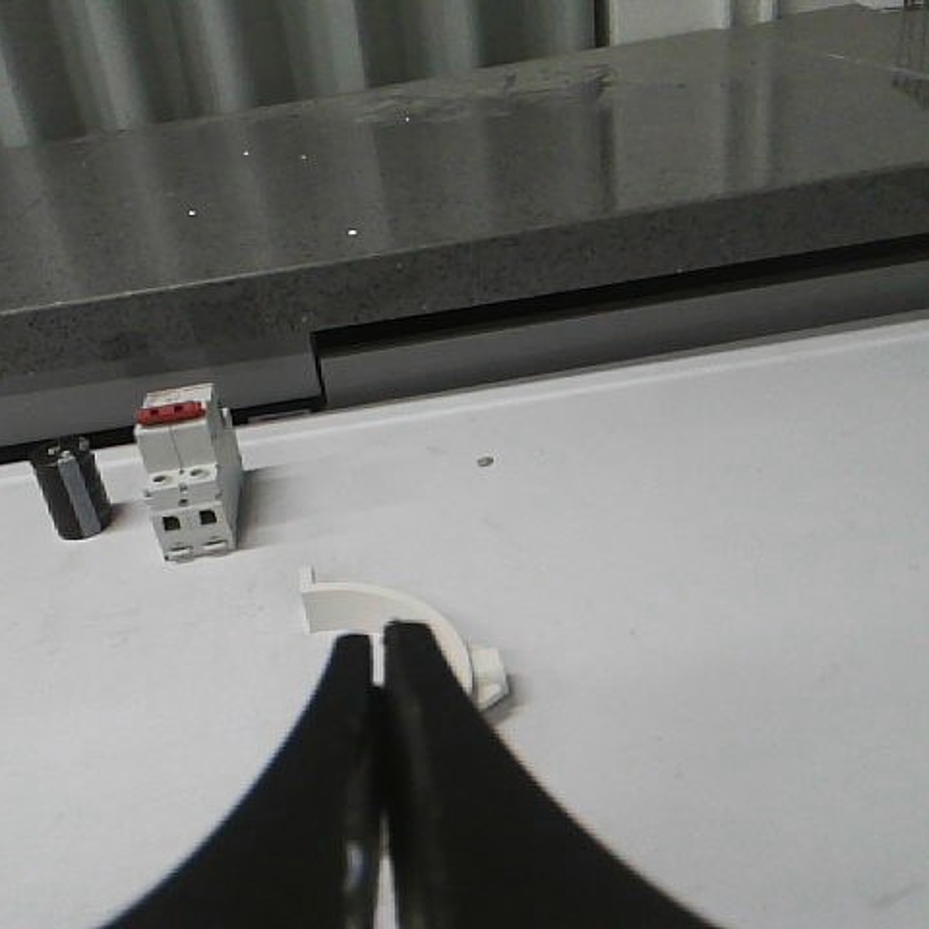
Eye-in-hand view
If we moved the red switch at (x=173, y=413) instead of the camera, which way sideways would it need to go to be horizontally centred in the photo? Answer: Right
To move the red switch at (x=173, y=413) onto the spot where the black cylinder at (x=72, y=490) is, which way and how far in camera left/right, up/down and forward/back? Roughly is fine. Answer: Left by 0.06 m; down by 0.04 m; forward by 0.03 m
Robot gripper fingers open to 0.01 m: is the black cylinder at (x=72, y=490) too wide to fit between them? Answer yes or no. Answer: Yes
